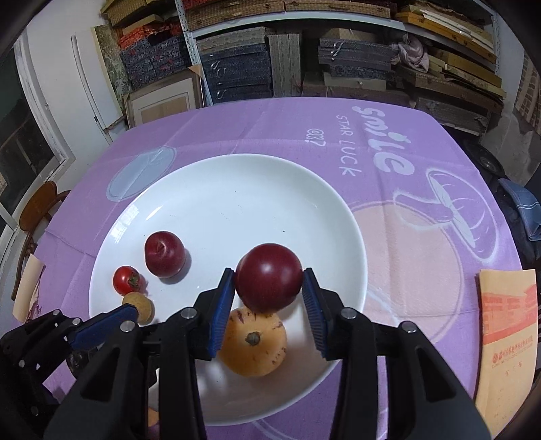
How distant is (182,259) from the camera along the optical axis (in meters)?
0.166

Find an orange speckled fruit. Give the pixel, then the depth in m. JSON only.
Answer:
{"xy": [251, 344], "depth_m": 0.105}

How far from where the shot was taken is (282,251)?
0.118 meters

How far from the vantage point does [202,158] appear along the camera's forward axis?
0.309m

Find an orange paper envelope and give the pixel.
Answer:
[507,338]

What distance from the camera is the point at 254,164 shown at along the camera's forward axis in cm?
22.2

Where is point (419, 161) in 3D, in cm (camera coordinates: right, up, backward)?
(23.2, 9.3, -24.2)

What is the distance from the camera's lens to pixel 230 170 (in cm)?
23.1

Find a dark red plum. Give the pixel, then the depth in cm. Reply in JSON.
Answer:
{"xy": [268, 278], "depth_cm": 10.7}

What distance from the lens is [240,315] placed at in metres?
0.116

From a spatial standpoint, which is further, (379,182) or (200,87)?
(200,87)

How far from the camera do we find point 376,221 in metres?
0.192

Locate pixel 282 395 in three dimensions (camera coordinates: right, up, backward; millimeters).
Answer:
(9, -101, -90)

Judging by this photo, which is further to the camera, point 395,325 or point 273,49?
point 273,49

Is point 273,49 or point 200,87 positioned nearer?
point 273,49

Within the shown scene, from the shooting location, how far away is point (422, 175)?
0.225 metres

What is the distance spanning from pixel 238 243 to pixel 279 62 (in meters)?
1.132

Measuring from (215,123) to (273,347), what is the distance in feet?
1.387

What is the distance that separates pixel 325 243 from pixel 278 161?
0.323 feet

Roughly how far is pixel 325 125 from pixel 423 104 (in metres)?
0.958
